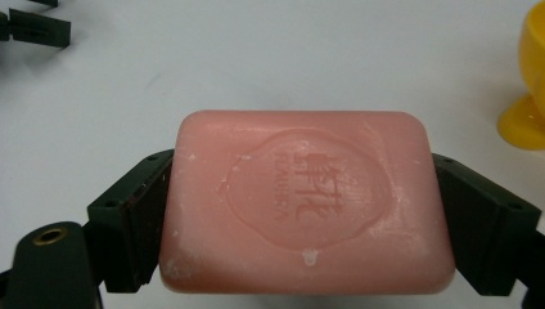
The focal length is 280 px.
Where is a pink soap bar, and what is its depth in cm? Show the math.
Location: (305, 215)
Opposite edges: (169, 201), (441, 204)
Apparent size = √((441 - 169)² + (204 - 201)²) = 272 px
True size ≈ 7.4 cm
Depth = focal length × true size / apparent size = 280 × 7.4 / 272 = 7.6 cm
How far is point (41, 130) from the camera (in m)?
0.211
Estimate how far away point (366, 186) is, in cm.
7.5
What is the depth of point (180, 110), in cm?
20.2
